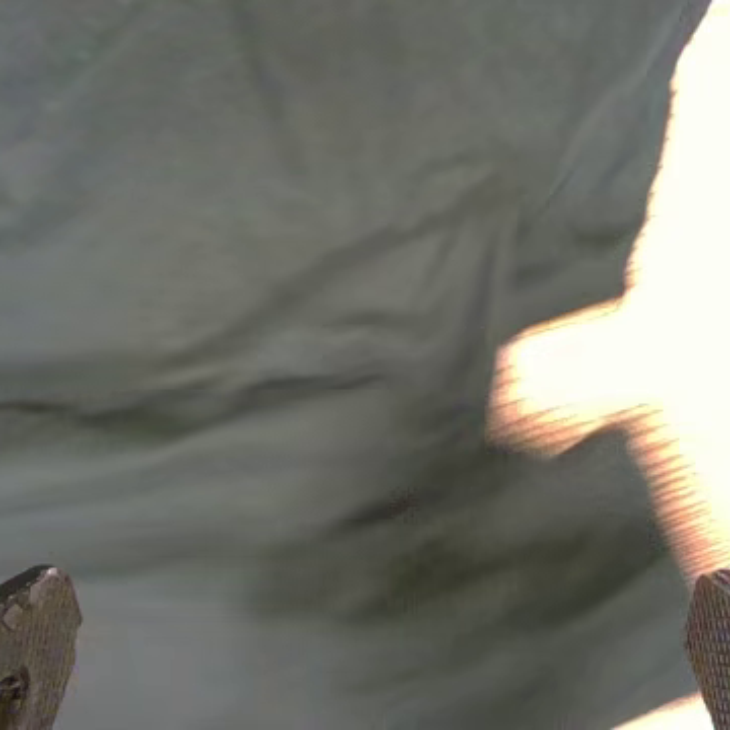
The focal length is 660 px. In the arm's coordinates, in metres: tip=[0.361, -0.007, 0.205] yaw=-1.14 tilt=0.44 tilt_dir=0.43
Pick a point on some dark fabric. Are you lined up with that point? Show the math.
Dark fabric: pixel (159, 240)
Going straight down, the gripper lands at: (381, 442)
Gap right in the picture ≈ -0.107 m
Gap up in the picture ≈ 0.094 m
Picture right, in the arm's axes = (cos(yaw), sin(yaw)) = (cos(-1.14), sin(-1.14)) = (0.418, -0.909)
Picture up, in the arm's axes = (-sin(yaw), cos(yaw)) = (0.909, 0.418)
Move = gap right × picture right + gap up × picture up = -0.107 × (0.418, -0.909) + 0.094 × (0.909, 0.418) = (0.041, 0.137) m
Goal = tip + move = (0.361, -0.007) + (0.041, 0.137) = (0.402, 0.130) m
Distance to move = √(0.041² + 0.137²) = 0.143 m
Lined up (within 0.02 m)? 0.143 ≥ 0.02, so no
